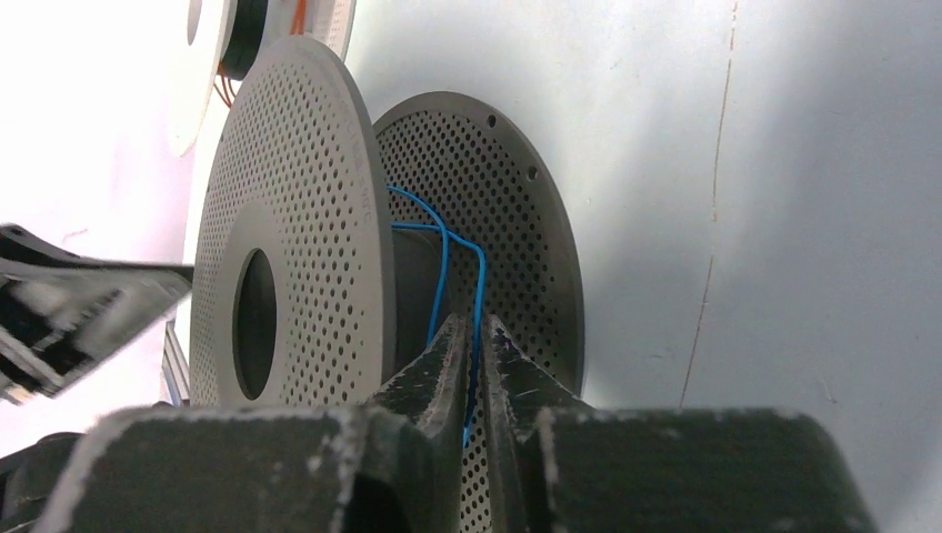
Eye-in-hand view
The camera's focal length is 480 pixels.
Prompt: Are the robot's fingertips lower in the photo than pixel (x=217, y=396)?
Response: no

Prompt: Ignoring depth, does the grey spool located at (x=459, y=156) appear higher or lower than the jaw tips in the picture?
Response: higher

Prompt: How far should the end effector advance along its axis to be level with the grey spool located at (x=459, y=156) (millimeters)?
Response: 73 mm

